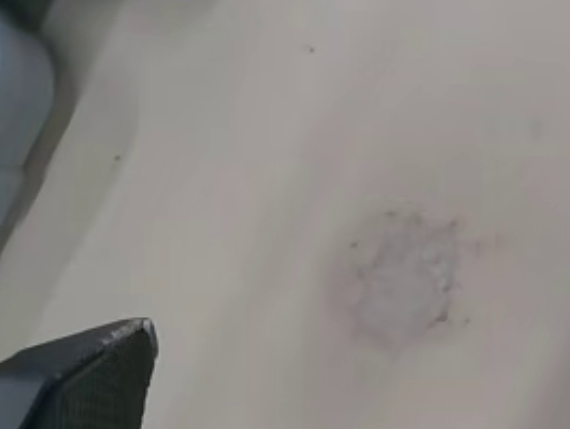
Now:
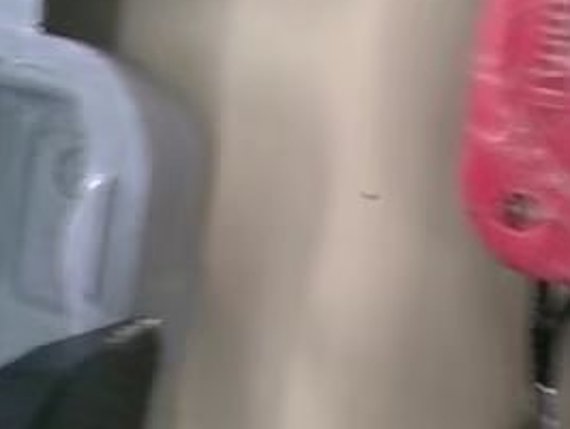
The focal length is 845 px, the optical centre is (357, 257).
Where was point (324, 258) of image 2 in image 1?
[109, 195]
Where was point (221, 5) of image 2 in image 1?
[100, 15]
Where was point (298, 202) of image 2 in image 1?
[105, 154]
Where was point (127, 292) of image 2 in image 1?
out of view
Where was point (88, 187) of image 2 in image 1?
out of view
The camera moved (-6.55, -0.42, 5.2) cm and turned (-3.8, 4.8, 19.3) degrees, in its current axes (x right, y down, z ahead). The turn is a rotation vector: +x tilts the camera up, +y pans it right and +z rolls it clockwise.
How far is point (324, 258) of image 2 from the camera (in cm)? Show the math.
In image 1: (109, 195)
Lens distortion: small
With the camera's turn undone = (109, 195) rotated by (3.8, -4.8, -19.3) degrees = (14, 237)
Disparity in x = 14 - 324 = -310 px
Pixels from centre = 14 - 357 = -343 px
Depth = (focal length * move right - pixels from centre * move ahead) / disparity = (845 * (-6.55) - (-343) * 5.2) / (-310) = (-5534.75 - (-1783.6)) / (-310) = -3751.15 / (-310) = 12.1 cm
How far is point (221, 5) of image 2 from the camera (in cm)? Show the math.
In image 1: (100, 15)
Lens distortion: small
With the camera's turn undone = (100, 15) rotated by (3.8, -4.8, -19.3) degrees = (-63, 62)
Disparity in x = -63 - 221 = -284 px
Pixels from centre = -63 - 357 = -420 px
Depth = (focal length * move right - pixels from centre * move ahead) / disparity = (845 * (-6.55) - (-420) * 5.2) / (-284) = (-5534.75 - (-2184)) / (-284) = -3350.75 / (-284) = 11.8 cm
